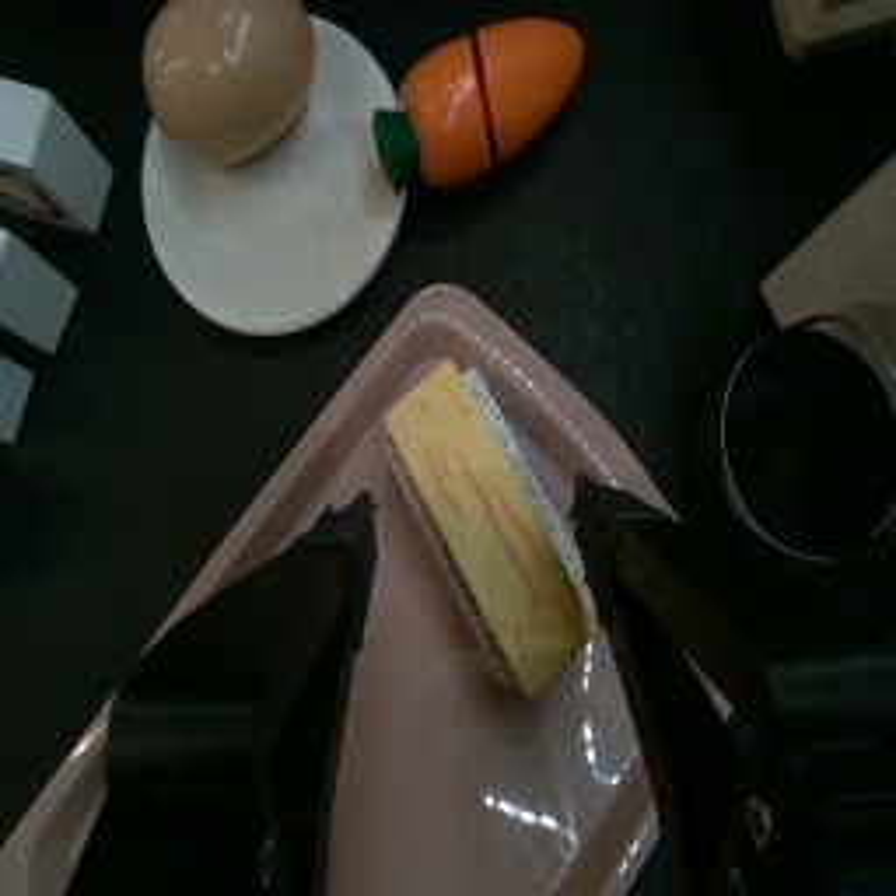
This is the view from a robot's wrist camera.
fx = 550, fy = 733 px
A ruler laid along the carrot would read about 6.8 centimetres.
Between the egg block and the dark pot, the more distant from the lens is the dark pot.
